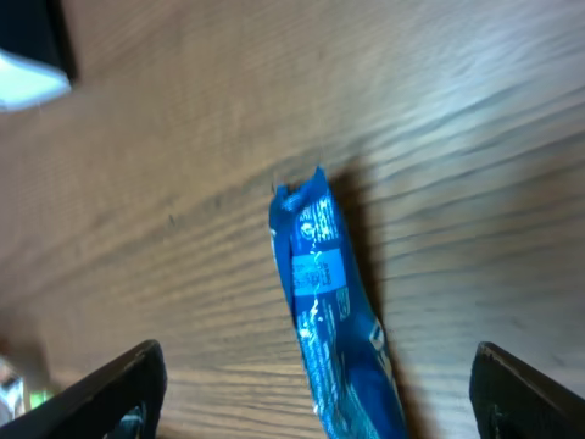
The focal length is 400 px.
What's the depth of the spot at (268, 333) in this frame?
About 245 mm
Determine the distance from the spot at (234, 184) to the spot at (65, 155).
About 152 mm
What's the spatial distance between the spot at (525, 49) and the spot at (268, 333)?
About 199 mm
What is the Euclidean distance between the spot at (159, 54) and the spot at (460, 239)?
About 201 mm
